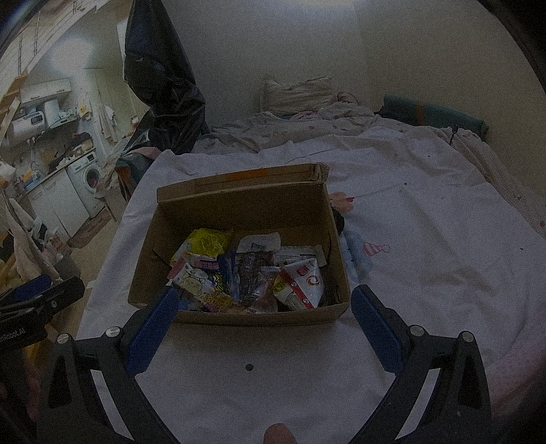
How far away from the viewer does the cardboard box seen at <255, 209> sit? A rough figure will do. 14 inches
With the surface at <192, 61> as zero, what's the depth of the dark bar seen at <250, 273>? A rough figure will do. -36 inches
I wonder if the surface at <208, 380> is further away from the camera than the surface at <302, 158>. Nope
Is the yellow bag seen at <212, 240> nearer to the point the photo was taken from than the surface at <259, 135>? Yep
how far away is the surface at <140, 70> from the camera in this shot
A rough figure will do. 30 inches
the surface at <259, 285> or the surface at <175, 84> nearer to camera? The surface at <259, 285>
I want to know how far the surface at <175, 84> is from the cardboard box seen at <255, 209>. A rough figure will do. 39 inches
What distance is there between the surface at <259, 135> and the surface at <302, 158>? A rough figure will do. 19 inches
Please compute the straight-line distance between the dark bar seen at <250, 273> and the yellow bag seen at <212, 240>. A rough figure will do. 3 inches
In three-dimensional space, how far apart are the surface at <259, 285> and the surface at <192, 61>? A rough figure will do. 70 inches
